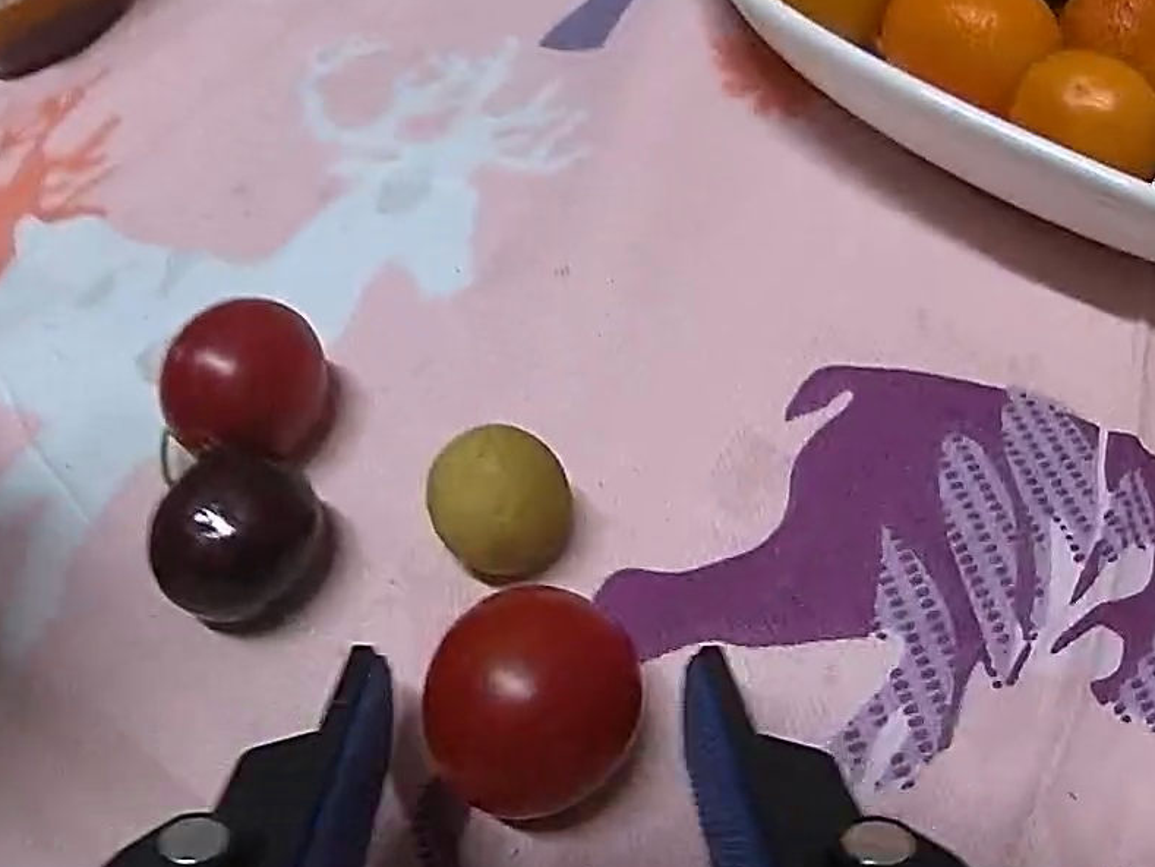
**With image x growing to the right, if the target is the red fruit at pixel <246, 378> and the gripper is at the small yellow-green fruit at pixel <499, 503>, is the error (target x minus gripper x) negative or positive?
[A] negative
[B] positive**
A

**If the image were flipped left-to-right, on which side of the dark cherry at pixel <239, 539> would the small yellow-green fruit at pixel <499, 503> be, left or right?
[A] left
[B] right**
A

